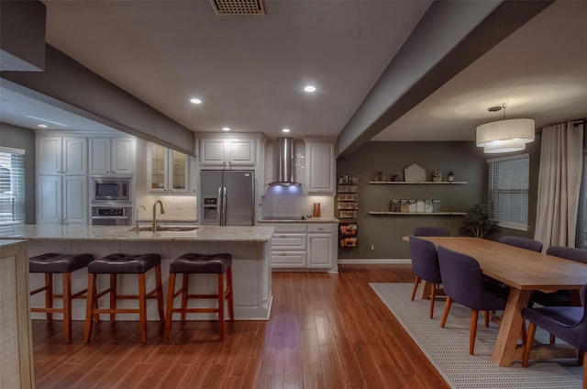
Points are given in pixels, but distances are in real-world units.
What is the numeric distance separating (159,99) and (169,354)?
258 cm

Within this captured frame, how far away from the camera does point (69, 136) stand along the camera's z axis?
4.46 meters

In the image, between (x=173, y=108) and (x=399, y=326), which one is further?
(x=173, y=108)

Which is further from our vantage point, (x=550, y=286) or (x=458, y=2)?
(x=550, y=286)

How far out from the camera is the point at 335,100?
2936 millimetres

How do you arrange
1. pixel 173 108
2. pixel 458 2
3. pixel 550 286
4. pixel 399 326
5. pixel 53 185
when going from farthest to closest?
pixel 53 185, pixel 173 108, pixel 399 326, pixel 550 286, pixel 458 2

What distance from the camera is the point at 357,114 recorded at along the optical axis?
327 cm

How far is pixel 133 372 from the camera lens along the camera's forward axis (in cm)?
204

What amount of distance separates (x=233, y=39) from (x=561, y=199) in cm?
466

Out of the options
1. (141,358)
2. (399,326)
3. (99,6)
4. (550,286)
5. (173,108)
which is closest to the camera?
(99,6)

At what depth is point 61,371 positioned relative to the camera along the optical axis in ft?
6.72

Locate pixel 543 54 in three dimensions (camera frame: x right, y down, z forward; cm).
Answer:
(181, -101, 191)

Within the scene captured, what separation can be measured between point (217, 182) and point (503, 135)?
3.93 m

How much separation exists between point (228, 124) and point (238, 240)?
221 centimetres

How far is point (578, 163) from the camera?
352 centimetres

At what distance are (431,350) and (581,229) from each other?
10.1 feet

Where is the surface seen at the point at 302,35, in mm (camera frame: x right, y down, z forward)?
(57, -1037, 1723)

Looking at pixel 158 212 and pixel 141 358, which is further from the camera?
pixel 158 212

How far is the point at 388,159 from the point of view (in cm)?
528

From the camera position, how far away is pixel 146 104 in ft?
10.3

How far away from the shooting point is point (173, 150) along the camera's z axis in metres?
4.52

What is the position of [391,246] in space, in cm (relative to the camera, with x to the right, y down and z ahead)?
(195, 103, 527)

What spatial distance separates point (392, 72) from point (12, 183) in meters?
5.61
